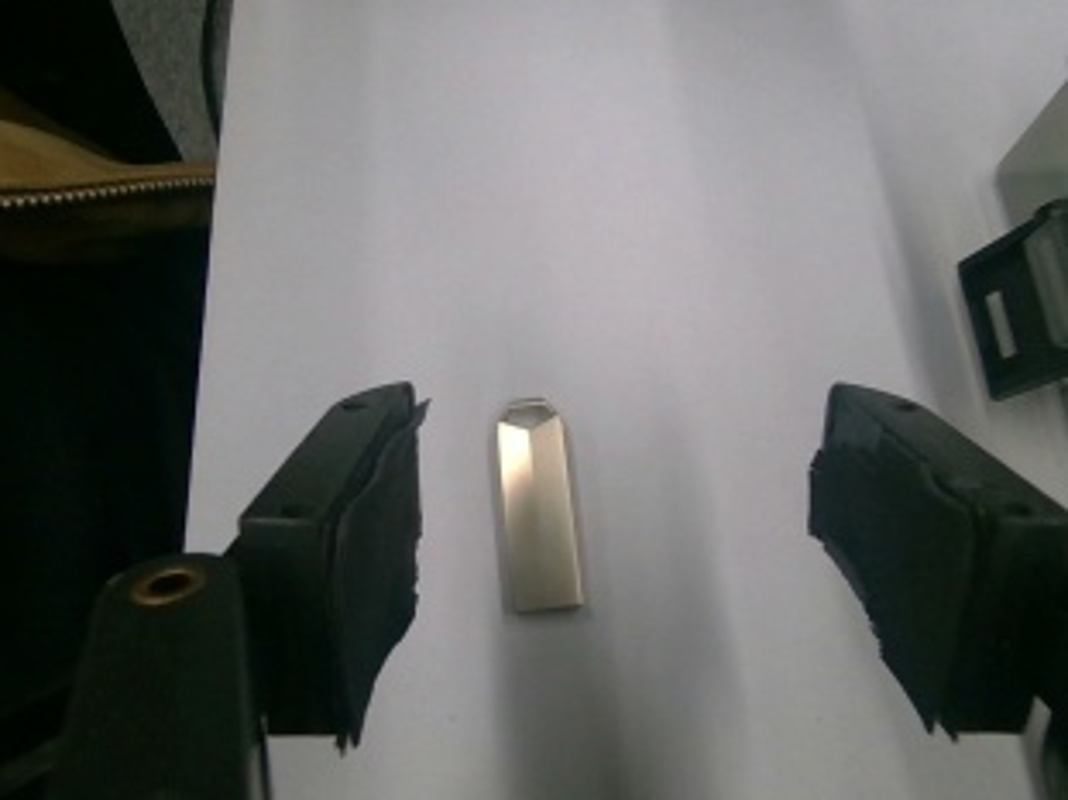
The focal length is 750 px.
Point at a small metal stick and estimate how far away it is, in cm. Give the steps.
Location: (537, 503)
Endpoints: (526, 399), (547, 604)
Size in the image = √((547 − 526)² + (604 − 399)²) = 206 px
Real size ≈ 3.8 cm
Depth = focal length × real size / size in the image = 750 × 3.8 / 206 = 13.8 cm
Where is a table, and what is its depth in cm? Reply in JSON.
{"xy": [654, 183], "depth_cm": 15.6}
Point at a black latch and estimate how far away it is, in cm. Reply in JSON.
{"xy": [1055, 296], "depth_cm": 11.9}
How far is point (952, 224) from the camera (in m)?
0.150
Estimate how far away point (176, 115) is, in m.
0.925
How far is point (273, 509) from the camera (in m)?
0.070
